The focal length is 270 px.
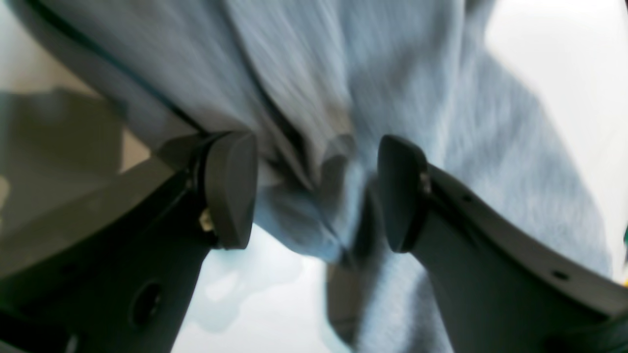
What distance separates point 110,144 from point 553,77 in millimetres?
284

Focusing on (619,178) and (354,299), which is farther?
(619,178)

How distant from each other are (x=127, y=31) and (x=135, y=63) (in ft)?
0.036

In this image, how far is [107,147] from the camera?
0.330 ft

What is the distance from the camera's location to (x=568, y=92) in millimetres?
213

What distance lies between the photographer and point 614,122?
0.819 feet

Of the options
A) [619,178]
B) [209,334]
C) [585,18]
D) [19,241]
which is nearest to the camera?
[19,241]

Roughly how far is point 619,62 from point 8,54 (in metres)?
0.406

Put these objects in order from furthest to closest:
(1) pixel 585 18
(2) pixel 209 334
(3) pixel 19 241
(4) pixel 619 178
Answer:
(4) pixel 619 178 > (1) pixel 585 18 > (2) pixel 209 334 > (3) pixel 19 241

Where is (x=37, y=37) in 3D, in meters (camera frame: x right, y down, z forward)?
(-0.094, -0.047, 0.089)

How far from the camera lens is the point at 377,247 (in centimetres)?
14.2

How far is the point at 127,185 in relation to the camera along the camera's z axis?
10.2 cm

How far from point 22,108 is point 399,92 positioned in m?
0.147

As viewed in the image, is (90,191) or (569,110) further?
(569,110)

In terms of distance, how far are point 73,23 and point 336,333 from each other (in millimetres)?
195

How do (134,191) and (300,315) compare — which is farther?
(300,315)

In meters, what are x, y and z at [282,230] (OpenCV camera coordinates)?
(-0.016, 0.027, 0.134)

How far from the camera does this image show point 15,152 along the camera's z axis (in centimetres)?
9.4

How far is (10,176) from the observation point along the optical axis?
3.71 inches

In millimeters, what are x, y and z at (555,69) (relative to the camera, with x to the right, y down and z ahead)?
(182, -81, 201)

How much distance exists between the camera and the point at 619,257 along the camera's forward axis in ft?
1.072

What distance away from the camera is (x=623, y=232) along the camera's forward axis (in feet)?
1.032

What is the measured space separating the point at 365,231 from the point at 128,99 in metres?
0.117
